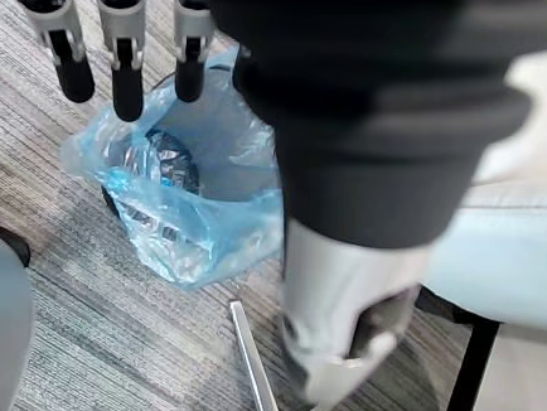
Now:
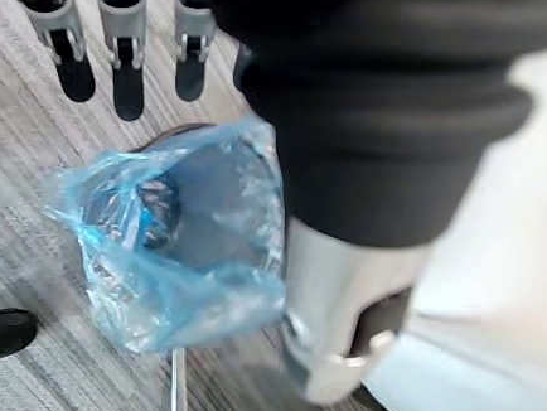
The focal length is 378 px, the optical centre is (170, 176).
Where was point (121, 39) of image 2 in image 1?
on the gripper
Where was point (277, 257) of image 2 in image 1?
hidden
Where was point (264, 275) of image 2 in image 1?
hidden
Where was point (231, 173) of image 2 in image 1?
[233, 108]
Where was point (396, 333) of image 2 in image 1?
on the gripper
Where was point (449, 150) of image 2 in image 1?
on the gripper
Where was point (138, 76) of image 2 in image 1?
on the gripper
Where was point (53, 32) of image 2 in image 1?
on the gripper
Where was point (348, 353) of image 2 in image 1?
on the gripper
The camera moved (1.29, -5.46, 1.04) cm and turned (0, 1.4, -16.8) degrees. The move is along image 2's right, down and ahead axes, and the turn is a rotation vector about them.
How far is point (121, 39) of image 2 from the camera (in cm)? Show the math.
Same point in image 1: it moves with the camera, so can't triangulate
Depth: about 14.9 cm
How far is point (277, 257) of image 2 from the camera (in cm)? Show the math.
Same point in image 1: hidden, so can't triangulate
Depth: about 41.2 cm
